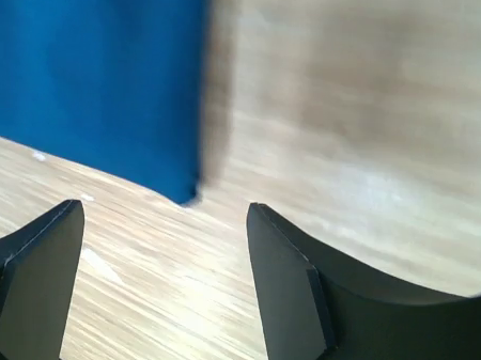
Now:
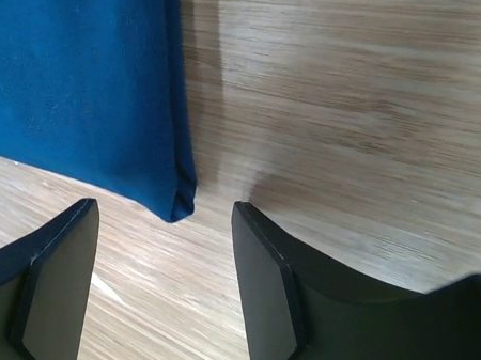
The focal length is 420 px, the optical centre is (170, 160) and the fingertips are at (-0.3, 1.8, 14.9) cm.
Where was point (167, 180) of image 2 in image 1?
[185, 173]
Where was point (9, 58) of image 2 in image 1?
[63, 68]
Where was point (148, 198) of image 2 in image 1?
[168, 186]
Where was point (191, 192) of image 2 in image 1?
[199, 186]
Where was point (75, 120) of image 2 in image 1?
[115, 122]
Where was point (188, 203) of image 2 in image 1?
[197, 194]
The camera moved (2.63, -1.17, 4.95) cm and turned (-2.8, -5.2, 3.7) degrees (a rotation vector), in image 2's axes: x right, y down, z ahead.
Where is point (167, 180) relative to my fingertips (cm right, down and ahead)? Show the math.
In image 1: (185, 173)
Lens distortion: small
Corrected for the turn = (185, 173) rotated by (2.8, 5.2, -3.7) degrees = (224, 150)
Shift in x = 224 - 167 = 57 px
Pixels from centre = 224 - 170 = 54 px
Depth = (focal length * move right - pixels from centre * move ahead) / shift = (420 * 2.63 - 54 * 4.95) / 57 = (1104.6 - 267.3) / 57 = 837.3 / 57 = 14.7 cm
Right of the camera = (x - centre x) * depth / focal length = (167 - 170) * 14.7 / 420 = -0.1 cm
Down from the camera = (y - centre y) * depth / focal length = (180 - 160) * 14.7 / 420 = 0.7 cm
Offset = (right, down, depth) - fingertips = (-0.1, 0.7, 14.7) - (-0.3, 1.8, 14.9) = (0.2, -1.1, -0.2) cm
Would closing now pinch that exact spot? maybe
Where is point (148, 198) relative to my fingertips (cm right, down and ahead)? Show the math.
In image 1: (168, 186)
Lens distortion: small
Corrected for the turn = (168, 186) rotated by (2.8, 5.2, -3.7) degrees = (207, 164)
Shift in x = 207 - 148 = 59 px
Pixels from centre = 207 - 170 = 37 px
Depth = (focal length * move right - pixels from centre * move ahead) / shift = (420 * 2.63 - 37 * 4.95) / 59 = (1104.6 - 183.15) / 59 = 921.45 / 59 = 15.6 cm
Right of the camera = (x - centre x) * depth / focal length = (148 - 170) * 15.6 / 420 = -0.8 cm
Down from the camera = (y - centre y) * depth / focal length = (198 - 160) * 15.6 / 420 = 1.4 cm
Offset = (right, down, depth) - fingertips = (-0.8, 1.4, 15.6) - (-0.3, 1.8, 14.9) = (-0.5, -0.4, 0.7) cm
Would closing now pinch that exact spot? maybe
